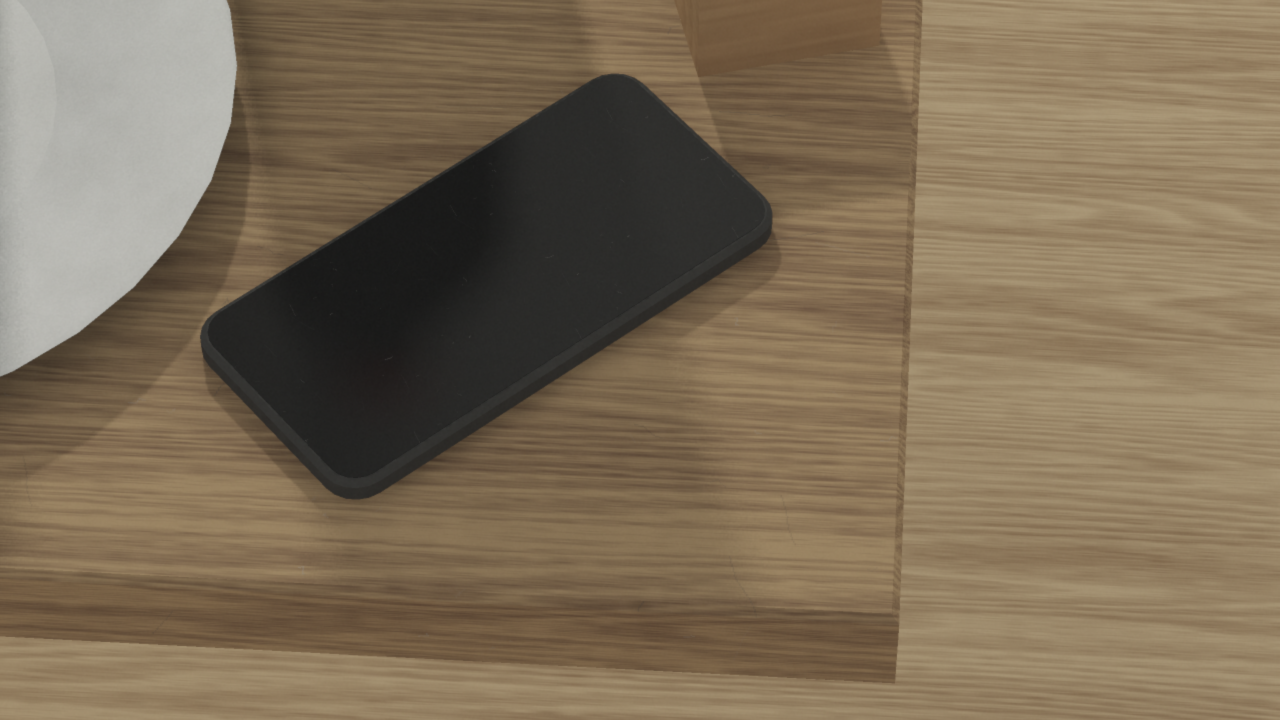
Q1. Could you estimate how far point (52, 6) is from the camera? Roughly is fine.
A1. 1.3 m.

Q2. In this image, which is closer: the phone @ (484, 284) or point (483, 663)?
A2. The phone @ (484, 284).

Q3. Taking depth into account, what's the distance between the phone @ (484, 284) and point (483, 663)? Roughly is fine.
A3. 0.8 m.

